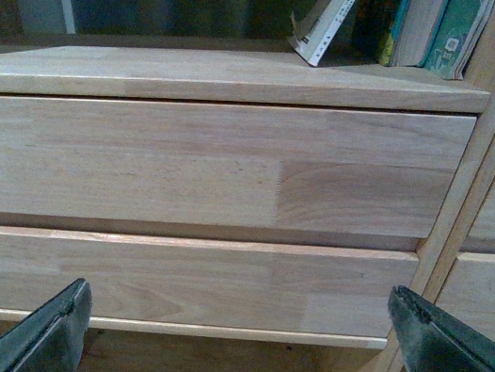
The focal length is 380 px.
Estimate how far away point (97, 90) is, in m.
0.343
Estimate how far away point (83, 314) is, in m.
0.096
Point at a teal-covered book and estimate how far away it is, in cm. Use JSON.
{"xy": [432, 25], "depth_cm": 38.4}
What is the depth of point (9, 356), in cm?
7.0
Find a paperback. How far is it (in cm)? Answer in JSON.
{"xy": [327, 24], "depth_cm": 38.4}
